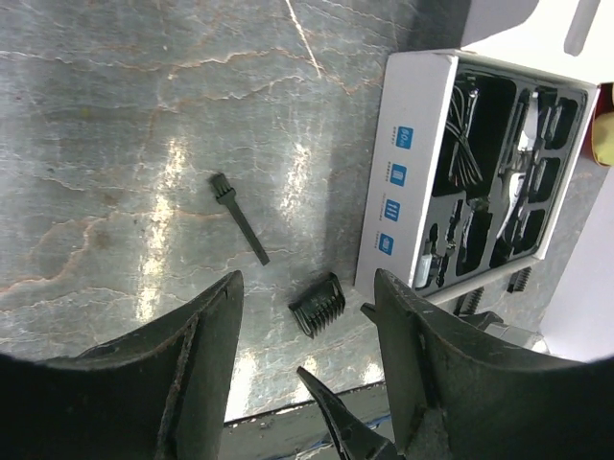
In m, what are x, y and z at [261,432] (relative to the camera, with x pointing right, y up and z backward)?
(-0.048, -0.189, -0.351)

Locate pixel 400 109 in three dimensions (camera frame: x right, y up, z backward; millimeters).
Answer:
(67, 92, -285)

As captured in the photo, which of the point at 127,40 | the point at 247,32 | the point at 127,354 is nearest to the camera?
the point at 127,354

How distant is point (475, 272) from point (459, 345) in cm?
33.9

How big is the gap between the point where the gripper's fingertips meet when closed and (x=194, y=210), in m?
0.121

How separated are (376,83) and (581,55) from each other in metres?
0.213

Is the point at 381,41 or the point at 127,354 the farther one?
the point at 381,41

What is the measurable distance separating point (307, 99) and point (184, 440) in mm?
228

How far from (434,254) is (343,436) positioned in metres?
0.170

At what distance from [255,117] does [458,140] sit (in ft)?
0.602

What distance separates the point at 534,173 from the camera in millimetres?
400

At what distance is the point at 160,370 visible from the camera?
0.068 m

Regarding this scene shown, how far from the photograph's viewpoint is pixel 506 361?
0.209 ft

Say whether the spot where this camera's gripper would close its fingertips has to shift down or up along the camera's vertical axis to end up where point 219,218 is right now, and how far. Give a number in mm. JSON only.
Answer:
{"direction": "up", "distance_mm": 27}

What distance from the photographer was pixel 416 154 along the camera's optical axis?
0.278 metres

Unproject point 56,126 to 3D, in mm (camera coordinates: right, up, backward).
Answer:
(-125, 52, -182)

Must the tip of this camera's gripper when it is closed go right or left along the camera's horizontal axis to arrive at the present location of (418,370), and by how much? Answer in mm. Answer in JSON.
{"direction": "right", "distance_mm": 27}

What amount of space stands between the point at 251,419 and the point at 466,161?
0.304m

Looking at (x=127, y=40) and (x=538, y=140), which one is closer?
(x=127, y=40)

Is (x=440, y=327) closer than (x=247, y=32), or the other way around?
(x=440, y=327)

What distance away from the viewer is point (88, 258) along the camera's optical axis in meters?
0.212

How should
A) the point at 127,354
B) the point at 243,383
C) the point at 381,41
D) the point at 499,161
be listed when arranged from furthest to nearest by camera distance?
the point at 499,161
the point at 243,383
the point at 381,41
the point at 127,354

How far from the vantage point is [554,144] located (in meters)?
0.409

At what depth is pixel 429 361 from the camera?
3.14 inches

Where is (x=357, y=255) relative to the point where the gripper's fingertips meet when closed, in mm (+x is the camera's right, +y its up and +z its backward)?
(43, -4, -199)

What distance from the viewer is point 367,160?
316 millimetres

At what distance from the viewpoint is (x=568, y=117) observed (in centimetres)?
40.2
